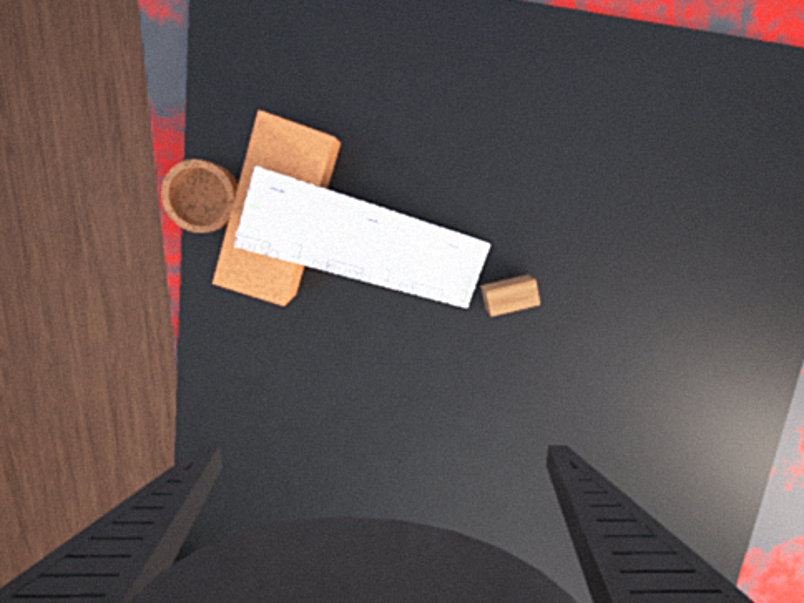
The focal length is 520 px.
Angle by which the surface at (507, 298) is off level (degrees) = 0
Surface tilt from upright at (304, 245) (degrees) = 72
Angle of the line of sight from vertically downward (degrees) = 12
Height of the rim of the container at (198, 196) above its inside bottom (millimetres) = 13
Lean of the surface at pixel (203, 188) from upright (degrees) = 90
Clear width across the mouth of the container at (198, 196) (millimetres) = 35
